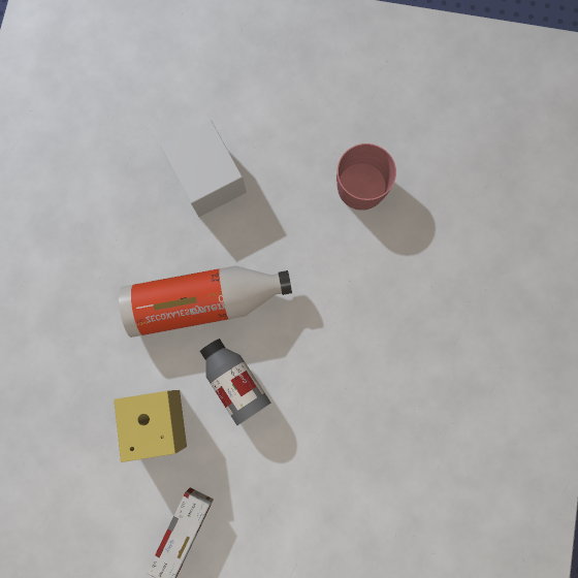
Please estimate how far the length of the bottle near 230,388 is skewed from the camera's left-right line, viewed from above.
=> approx. 56°
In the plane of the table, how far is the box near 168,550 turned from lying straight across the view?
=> approx. 65°
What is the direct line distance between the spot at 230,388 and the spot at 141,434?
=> approx. 11.5 centimeters
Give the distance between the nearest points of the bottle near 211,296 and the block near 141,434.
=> approx. 7.4 centimeters
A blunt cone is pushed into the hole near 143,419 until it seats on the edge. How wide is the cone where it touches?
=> approx. 1.4 centimeters
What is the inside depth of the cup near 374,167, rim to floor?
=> approx. 5.6 centimeters
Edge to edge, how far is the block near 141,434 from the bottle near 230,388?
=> approx. 4.1 centimeters
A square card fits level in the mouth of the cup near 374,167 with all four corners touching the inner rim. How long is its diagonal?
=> approx. 7.2 centimeters
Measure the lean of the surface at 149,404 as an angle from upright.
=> approx. 90°
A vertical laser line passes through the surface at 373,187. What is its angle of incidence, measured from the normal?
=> approx. 0°
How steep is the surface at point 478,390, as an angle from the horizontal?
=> approx. 0°
